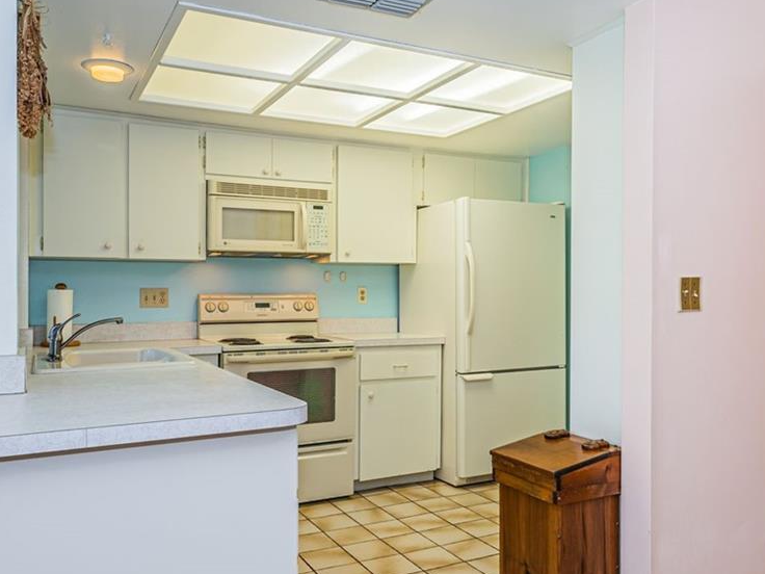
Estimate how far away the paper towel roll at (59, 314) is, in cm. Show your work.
Edge pixels: (47, 291), (45, 338)
Physical span ≈ 24.2 cm
Apparent span = √((47 - 45)² + (338 - 291)²) = 47 px
Focal length ≈ 750 px
Depth = focal length × physical span / apparent span = 750 × 24.2 / 47 = 386.2 cm
